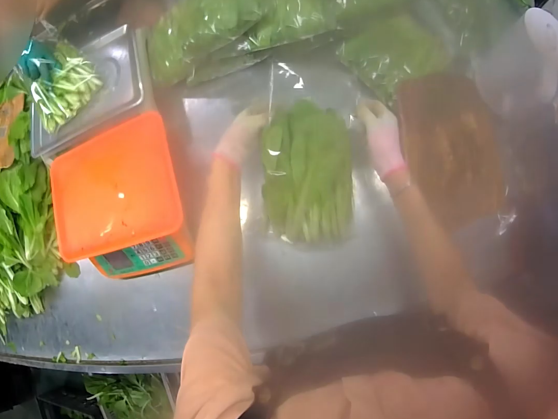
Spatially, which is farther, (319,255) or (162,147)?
(319,255)

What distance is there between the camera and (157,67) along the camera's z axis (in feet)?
1.962

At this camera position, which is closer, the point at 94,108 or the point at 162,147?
the point at 162,147

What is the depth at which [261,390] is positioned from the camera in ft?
0.881

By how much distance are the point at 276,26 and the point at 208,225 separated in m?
0.361

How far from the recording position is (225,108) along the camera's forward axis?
0.679m

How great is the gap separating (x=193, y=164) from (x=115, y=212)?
8.07 inches

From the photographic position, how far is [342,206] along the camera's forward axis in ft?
1.771

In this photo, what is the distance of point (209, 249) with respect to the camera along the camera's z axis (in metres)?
0.441

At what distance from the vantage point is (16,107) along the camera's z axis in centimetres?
68.6

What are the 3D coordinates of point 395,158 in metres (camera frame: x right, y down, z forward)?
(0.179, -0.073, 0.459)

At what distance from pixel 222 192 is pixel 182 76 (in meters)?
0.296

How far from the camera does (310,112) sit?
47.9 cm

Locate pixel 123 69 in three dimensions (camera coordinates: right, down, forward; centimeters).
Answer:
(-32.5, -29.5, 57.1)

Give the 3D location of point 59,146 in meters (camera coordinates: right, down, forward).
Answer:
(-0.476, -0.131, 0.569)

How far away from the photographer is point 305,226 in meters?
0.548

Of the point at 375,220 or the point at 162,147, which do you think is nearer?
the point at 162,147

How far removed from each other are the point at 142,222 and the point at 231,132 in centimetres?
22.2

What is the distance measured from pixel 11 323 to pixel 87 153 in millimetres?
592

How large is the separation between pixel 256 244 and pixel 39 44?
2.179 ft

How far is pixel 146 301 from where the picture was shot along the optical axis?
620 millimetres
